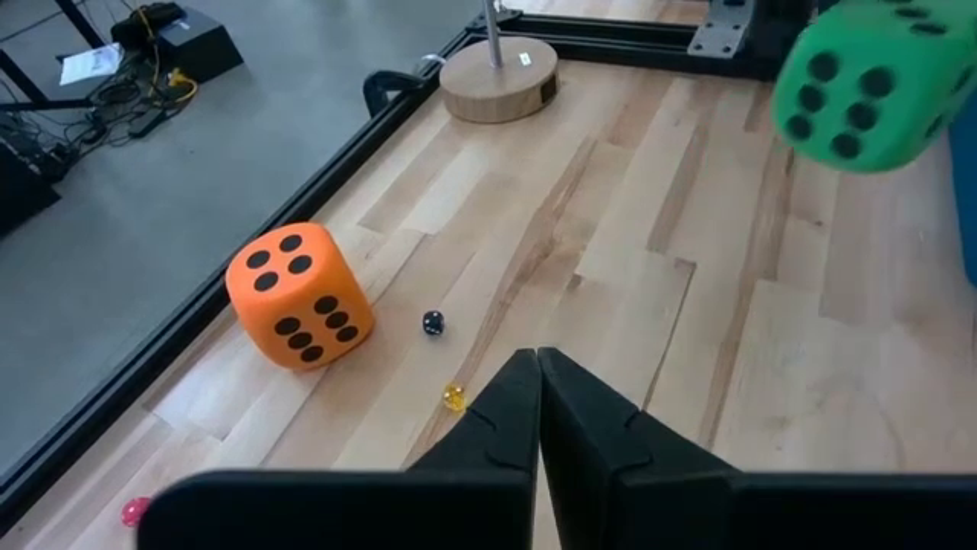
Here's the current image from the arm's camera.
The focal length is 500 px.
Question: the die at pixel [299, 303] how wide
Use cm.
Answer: 7.9 centimeters

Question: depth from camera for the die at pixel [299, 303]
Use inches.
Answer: 13.1 inches

